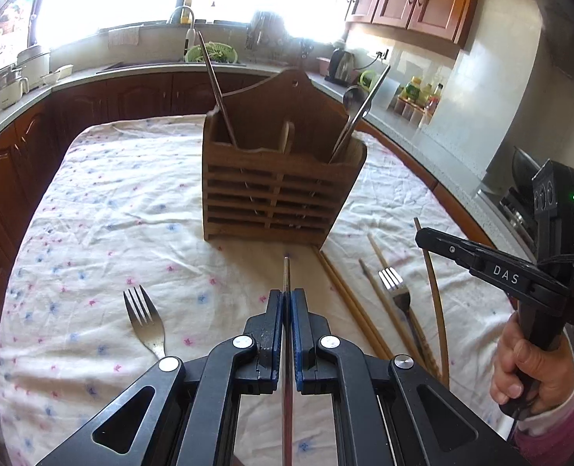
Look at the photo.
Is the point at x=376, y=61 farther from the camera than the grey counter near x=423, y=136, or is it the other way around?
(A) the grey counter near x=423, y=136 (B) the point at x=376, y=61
B
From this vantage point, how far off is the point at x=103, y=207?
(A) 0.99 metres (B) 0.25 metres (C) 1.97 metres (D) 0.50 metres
B
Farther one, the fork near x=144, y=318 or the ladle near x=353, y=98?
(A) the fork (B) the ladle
B
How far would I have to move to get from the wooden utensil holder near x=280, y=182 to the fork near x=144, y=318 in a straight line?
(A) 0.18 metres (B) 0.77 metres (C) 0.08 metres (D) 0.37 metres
A
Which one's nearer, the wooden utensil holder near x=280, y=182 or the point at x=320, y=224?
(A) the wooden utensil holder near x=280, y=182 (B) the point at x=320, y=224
A
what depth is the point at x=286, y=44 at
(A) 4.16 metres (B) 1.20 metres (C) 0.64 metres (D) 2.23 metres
B
